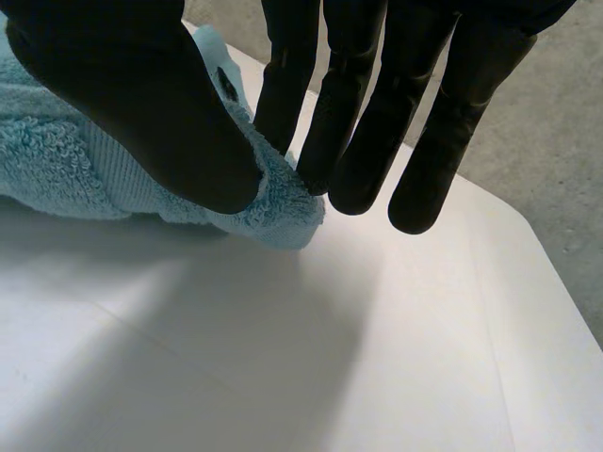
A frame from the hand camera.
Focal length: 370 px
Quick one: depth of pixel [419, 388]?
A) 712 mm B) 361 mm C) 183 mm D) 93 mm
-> C) 183 mm
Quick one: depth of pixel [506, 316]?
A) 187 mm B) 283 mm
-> B) 283 mm
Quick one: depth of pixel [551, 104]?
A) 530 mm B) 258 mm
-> A) 530 mm
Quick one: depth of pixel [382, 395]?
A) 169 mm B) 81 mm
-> A) 169 mm
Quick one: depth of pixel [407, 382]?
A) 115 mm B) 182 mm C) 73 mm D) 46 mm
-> B) 182 mm
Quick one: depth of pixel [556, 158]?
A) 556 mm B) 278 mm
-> A) 556 mm
